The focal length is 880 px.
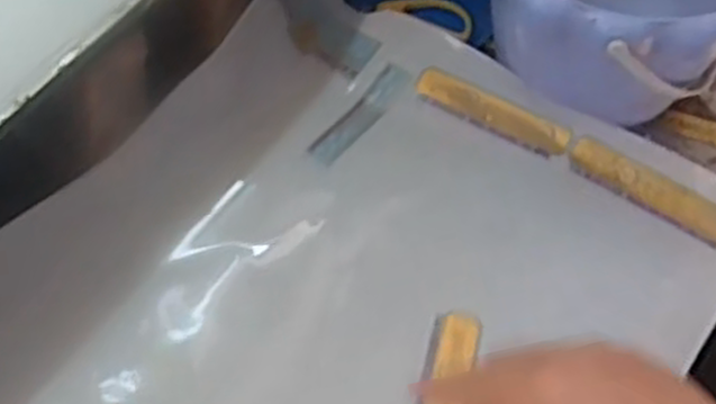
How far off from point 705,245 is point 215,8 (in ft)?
0.958

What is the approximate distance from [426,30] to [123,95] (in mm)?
212

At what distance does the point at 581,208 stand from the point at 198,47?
231mm

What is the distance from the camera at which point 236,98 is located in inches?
21.32

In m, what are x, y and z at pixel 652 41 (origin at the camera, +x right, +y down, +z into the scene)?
(0.141, -0.080, 0.459)

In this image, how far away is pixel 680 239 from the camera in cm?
51.8

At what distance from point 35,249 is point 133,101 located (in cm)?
9.9

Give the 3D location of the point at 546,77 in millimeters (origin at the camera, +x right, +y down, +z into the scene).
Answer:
(107, -74, 539)

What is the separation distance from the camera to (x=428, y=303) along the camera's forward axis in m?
0.490

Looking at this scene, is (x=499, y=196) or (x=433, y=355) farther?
(x=499, y=196)

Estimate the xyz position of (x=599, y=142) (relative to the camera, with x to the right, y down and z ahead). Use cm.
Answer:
(13.5, -3.6, 54.0)

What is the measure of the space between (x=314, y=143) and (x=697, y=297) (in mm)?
218

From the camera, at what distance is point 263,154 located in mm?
543

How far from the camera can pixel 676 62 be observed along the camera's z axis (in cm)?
47.0

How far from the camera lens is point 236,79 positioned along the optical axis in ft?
1.781

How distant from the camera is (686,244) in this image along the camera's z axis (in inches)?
20.35

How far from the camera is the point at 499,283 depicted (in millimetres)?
492

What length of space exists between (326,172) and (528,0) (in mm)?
154

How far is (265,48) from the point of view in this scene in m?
0.552
